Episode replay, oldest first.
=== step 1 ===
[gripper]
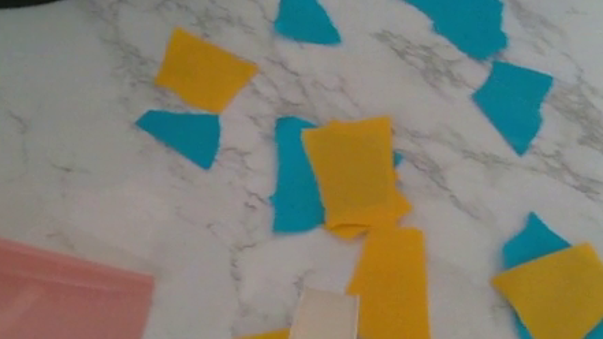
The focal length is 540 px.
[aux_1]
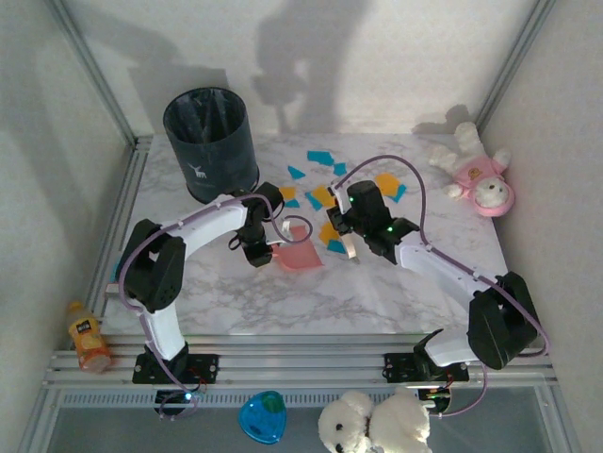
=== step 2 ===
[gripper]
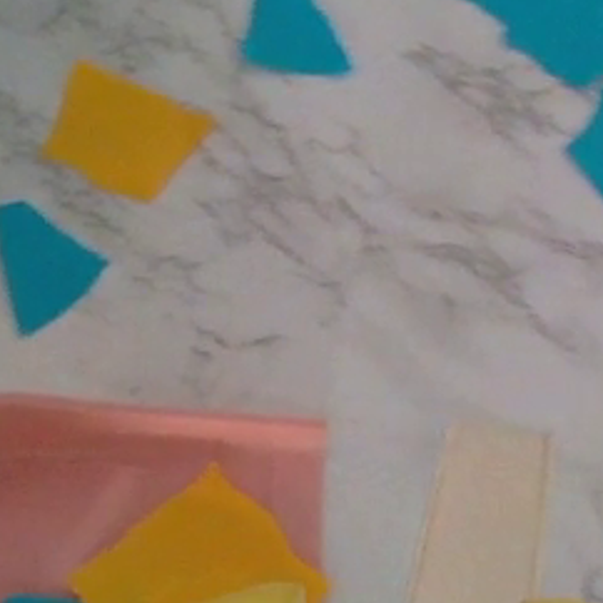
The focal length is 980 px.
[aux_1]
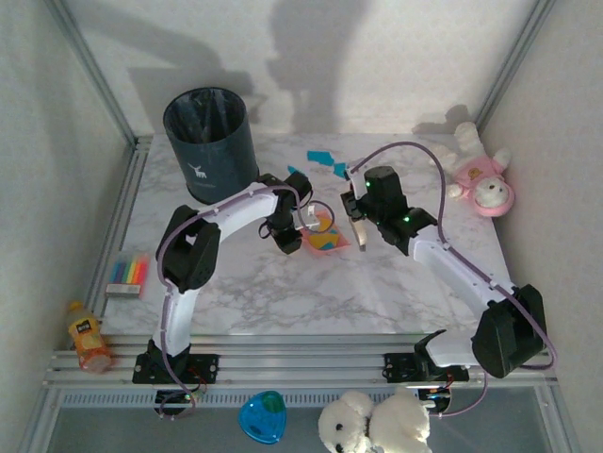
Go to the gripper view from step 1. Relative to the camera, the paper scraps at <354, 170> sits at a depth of 30cm.
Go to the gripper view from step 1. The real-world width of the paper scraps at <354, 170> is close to 5cm.
